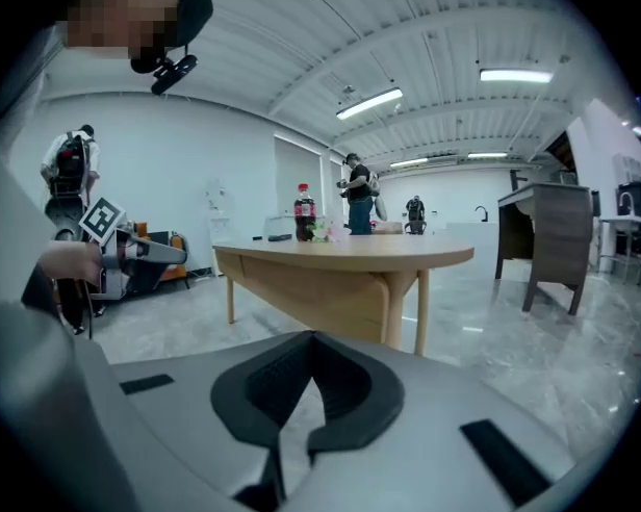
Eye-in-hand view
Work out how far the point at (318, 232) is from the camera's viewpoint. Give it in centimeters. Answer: Roughly 34.9 centimeters.
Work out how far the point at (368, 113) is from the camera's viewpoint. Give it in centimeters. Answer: Roughly 256.0 centimeters.
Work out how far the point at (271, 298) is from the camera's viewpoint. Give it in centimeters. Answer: Roughly 33.0 centimeters.
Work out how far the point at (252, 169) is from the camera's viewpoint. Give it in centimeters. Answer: Roughly 236.0 centimeters.
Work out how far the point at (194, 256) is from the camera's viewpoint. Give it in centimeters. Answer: Roughly 181.2 centimeters.
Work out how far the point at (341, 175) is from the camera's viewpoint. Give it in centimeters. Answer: Roughly 458.2 centimeters.
